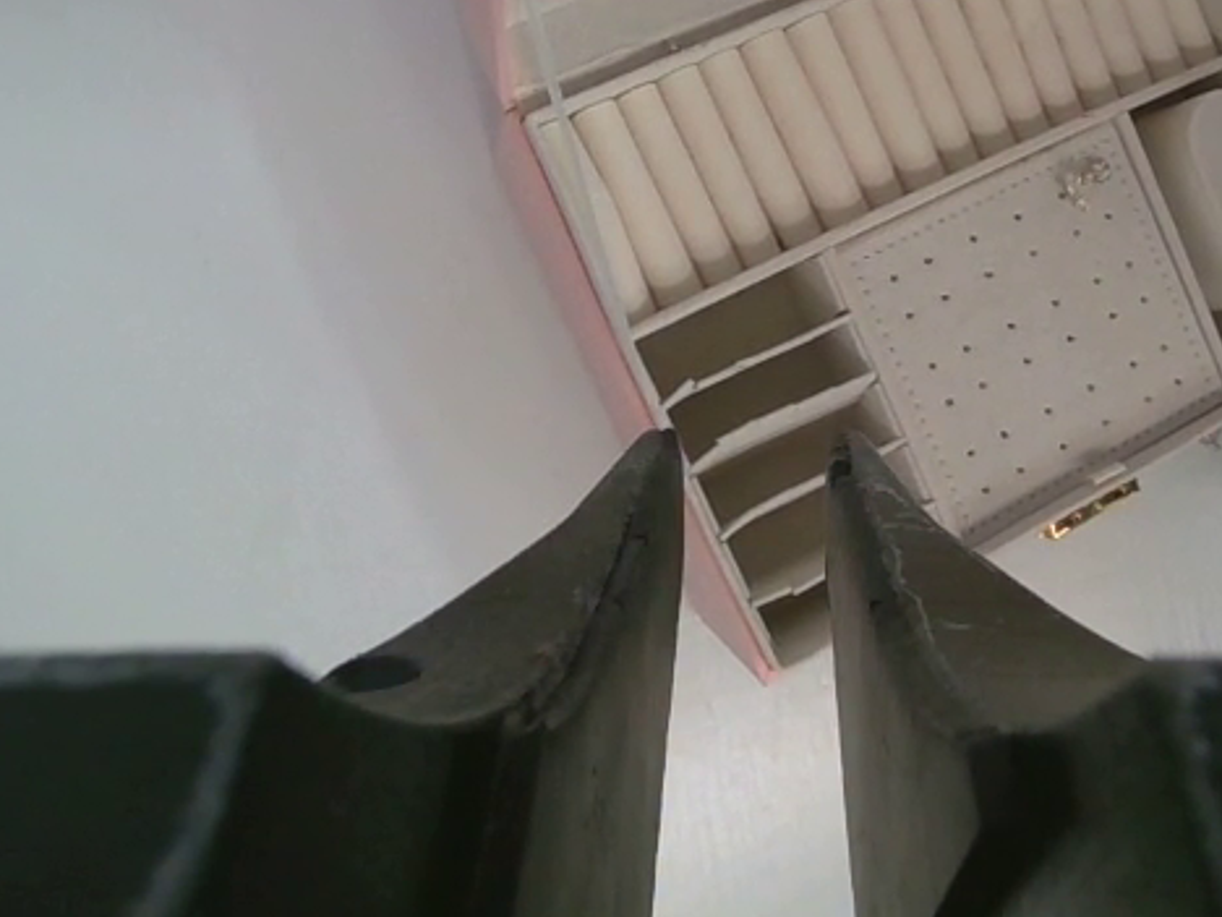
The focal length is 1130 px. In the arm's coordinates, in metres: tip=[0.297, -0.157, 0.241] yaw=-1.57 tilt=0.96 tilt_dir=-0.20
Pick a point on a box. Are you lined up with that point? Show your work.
Box: pixel (852, 1)
Where the gripper would land if it went straight down: (562, 411)
Offset right in the picture ≈ 0.075 m
Offset up in the picture ≈ 0.121 m
Picture right, in the arm's axes = (cos(yaw), sin(yaw)) = (cos(-1.57), sin(-1.57)) = (0.001, -1.000)
Picture up, in the arm's axes = (-sin(yaw), cos(yaw)) = (1.000, 0.001)
Move = offset right × picture right + offset up × picture up = 0.075 × (0.001, -1.000) + 0.121 × (1.000, 0.001) = (0.121, -0.075) m
New position = tip + move = (0.297, -0.157) + (0.121, -0.075) = (0.418, -0.232) m
Distance to move = √(0.121² + (-0.075)²) = 0.142 m
Lined up (within 0.02 m)? 0.142 ≥ 0.02, so no
